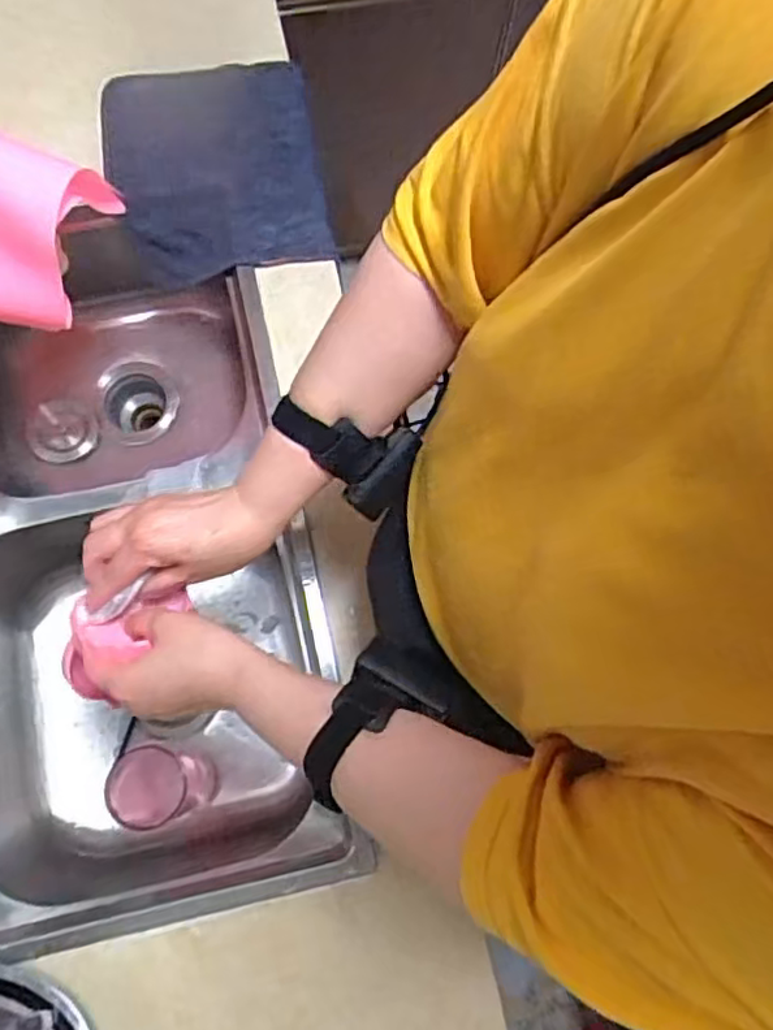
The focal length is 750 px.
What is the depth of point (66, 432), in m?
0.911
